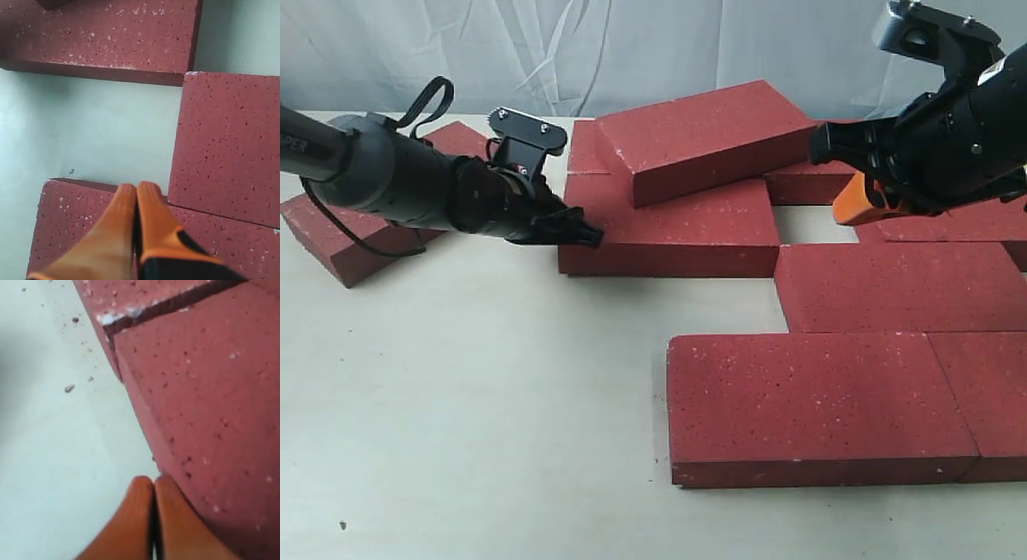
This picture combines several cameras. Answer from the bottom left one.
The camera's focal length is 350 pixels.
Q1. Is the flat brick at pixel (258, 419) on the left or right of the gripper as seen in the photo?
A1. Right

